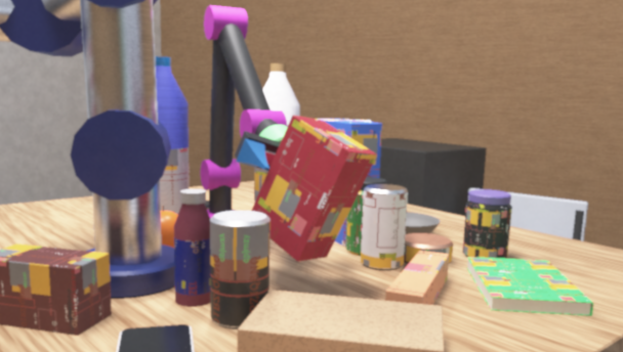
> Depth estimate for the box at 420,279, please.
Somewhere near 0.699 meters.
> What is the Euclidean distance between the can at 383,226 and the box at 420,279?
Estimated: 0.155 meters.
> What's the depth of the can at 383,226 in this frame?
Somewhere near 0.842 meters.
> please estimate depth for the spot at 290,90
That's 1.129 meters.
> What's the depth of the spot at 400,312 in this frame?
The camera is 0.592 meters from the spot at 400,312.
